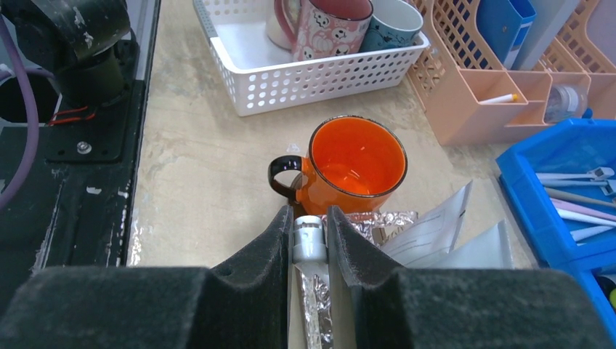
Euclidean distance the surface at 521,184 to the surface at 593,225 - 14.0cm
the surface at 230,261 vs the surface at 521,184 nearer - the surface at 230,261
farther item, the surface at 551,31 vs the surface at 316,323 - the surface at 551,31
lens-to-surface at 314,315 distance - 21.0cm
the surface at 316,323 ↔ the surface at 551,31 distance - 46.1cm
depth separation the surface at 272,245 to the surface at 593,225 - 33.7cm
